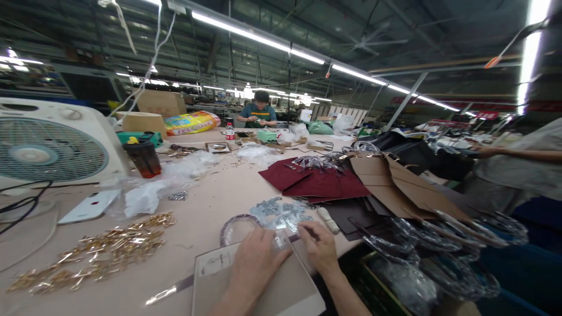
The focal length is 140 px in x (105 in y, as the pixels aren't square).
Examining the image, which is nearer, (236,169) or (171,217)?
(171,217)

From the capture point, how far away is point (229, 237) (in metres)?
0.355

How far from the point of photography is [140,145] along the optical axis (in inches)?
20.81

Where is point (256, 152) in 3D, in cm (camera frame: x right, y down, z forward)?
(-18.6, -4.0, 92.9)

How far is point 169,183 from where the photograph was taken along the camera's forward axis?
533 millimetres

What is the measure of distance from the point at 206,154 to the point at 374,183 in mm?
909

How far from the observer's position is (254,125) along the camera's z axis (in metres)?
1.977

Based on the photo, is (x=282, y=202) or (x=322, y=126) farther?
(x=322, y=126)

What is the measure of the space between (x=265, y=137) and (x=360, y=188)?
2.763 feet

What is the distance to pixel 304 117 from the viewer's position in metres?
2.479

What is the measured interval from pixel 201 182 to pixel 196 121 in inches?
44.48

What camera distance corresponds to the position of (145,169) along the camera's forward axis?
58.1 centimetres

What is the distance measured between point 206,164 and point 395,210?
0.869m

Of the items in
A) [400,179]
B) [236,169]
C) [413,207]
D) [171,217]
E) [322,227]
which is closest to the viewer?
[322,227]

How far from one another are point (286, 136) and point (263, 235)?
3.615 ft

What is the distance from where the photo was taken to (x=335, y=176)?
60.6cm

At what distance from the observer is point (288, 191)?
59.4cm

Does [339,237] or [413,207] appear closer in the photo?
[339,237]

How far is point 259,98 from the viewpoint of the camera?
182.9cm

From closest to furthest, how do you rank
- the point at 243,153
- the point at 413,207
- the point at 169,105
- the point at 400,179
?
the point at 413,207
the point at 400,179
the point at 243,153
the point at 169,105

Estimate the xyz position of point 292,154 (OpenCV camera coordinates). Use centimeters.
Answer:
(6.4, -2.3, 104.9)

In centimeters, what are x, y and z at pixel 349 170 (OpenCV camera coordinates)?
(33.0, 8.7, 68.9)

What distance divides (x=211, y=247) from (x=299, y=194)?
35.0 centimetres
